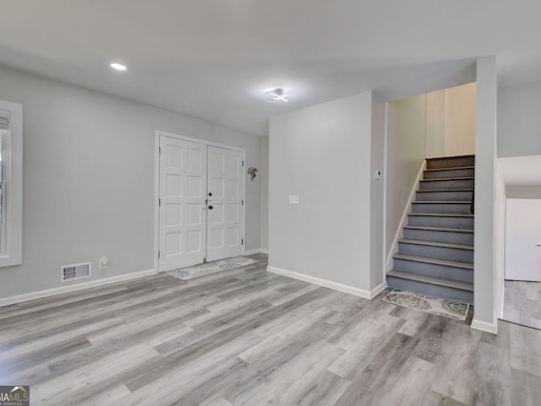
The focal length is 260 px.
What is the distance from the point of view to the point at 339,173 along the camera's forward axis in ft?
11.4

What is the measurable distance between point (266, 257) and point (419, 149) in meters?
3.60

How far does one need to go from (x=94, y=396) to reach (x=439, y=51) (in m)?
3.69

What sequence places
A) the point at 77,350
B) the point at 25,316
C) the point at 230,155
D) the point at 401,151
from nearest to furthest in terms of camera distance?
the point at 77,350 < the point at 25,316 < the point at 401,151 < the point at 230,155

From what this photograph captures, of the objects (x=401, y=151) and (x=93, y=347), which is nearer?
(x=93, y=347)

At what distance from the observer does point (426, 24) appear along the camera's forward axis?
196 cm

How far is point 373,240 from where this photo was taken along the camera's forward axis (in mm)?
3267

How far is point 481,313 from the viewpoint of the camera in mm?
2427

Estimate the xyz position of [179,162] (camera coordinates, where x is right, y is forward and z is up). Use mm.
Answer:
(-1494, 4283, 665)

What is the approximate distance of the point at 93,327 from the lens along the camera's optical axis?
2387 mm

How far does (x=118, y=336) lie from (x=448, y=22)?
3.64 m

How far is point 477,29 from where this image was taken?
6.55 feet

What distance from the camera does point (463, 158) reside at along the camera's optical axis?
4.80 m

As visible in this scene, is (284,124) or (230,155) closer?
(284,124)

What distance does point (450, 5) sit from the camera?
175 centimetres

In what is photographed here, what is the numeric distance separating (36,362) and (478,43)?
426 centimetres

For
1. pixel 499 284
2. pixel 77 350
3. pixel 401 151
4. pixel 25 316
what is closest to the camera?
pixel 77 350

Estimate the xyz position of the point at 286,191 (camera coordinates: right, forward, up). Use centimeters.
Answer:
(25, 410, 19)

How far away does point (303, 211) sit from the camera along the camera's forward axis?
3.86 meters

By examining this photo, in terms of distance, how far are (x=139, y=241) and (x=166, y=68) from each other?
95.1 inches

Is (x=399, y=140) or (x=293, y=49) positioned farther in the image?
(x=399, y=140)

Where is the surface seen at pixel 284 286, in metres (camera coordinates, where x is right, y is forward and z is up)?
(0.19, 3.56, -1.14)

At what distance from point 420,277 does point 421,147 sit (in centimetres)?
272
